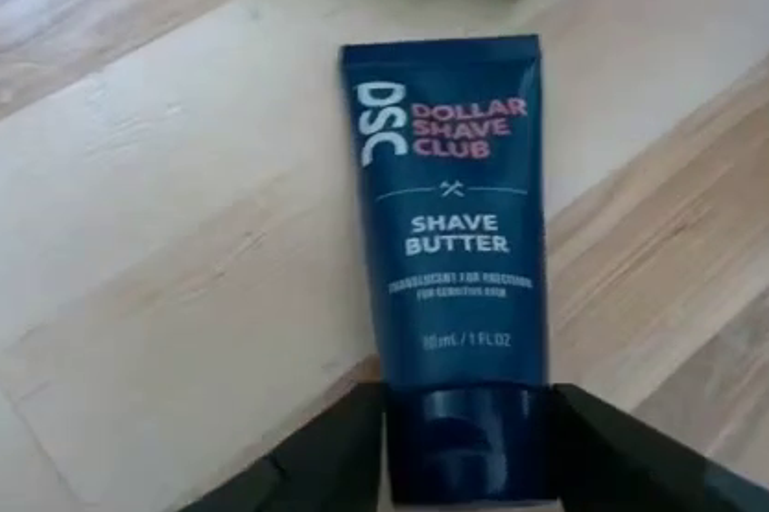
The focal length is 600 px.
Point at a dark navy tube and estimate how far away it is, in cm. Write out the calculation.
Position in the image: (443, 96)
Opposite edges: (370, 277), (543, 269)
Apparent size = √((543 − 370)² + (277 − 269)²) = 173 px
Physical size ≈ 3.3 cm
Distance from the camera = focal length × physical size ÷ apparent size = 600 × 3.3 ÷ 173 = 11.4 cm
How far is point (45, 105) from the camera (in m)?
0.130
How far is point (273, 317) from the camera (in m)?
0.126
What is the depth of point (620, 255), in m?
0.142
